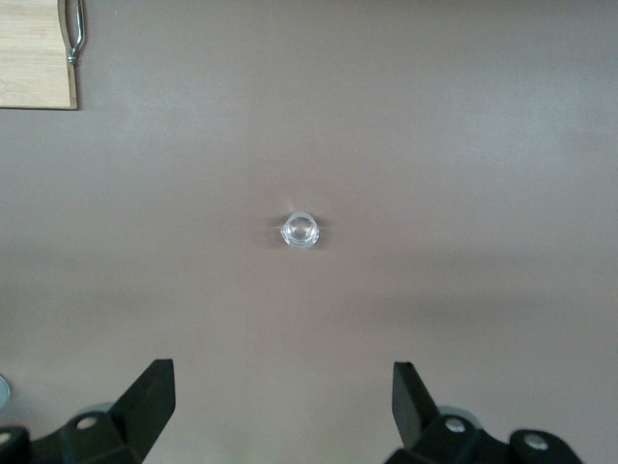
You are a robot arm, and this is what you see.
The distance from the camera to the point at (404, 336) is 0.608 metres.
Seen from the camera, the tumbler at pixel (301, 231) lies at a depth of 0.574 metres.
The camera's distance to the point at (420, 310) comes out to 0.600 metres.
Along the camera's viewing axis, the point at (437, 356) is 0.615 metres out.
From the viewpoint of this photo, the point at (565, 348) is 0.616 metres away.
